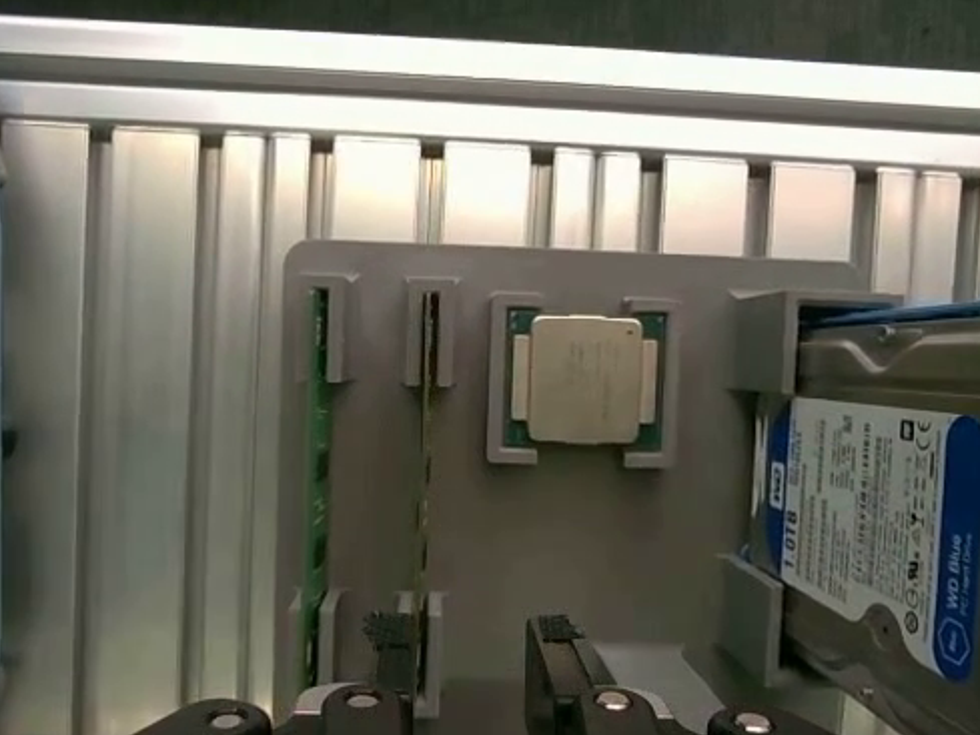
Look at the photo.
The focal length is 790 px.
For this image, determine the depth of the square silver processor chip at pixel [586, 357]. A rough figure will do.
Around 27 centimetres

I'd like to know the width of the square silver processor chip at pixel [586, 357]. A rough figure will do.
Around 4 centimetres

